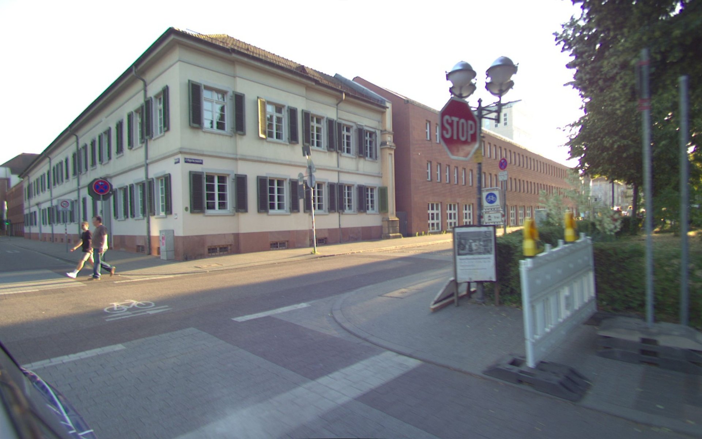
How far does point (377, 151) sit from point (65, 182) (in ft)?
84.9

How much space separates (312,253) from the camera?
1559 cm

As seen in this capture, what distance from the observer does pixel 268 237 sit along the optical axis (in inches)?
661

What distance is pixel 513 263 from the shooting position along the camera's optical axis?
602 cm

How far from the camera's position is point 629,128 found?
1636 cm

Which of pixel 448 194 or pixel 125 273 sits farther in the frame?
pixel 448 194

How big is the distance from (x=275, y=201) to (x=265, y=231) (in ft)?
12.4

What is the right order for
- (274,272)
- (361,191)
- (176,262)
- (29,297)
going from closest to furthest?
1. (29,297)
2. (274,272)
3. (176,262)
4. (361,191)

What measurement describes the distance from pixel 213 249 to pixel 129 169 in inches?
277

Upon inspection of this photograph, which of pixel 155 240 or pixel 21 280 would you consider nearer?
pixel 21 280

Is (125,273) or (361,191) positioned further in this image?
(361,191)

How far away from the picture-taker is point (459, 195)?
3106 cm

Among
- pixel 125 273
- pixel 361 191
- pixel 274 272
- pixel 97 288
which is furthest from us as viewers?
pixel 361 191

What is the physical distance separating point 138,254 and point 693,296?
18.5 metres

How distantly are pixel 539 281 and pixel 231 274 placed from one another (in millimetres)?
7954

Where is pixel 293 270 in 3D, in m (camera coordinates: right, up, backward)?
(-1.49, -1.46, -10.50)

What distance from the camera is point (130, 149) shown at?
18238 mm

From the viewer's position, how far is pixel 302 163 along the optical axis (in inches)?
723

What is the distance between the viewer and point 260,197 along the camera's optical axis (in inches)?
649

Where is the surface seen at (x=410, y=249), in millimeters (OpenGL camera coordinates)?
(2985, -1398, -16753)

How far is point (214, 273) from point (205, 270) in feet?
3.28

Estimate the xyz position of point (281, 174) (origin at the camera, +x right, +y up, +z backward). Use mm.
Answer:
(-3052, 2048, -17434)

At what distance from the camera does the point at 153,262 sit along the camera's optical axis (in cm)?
1418
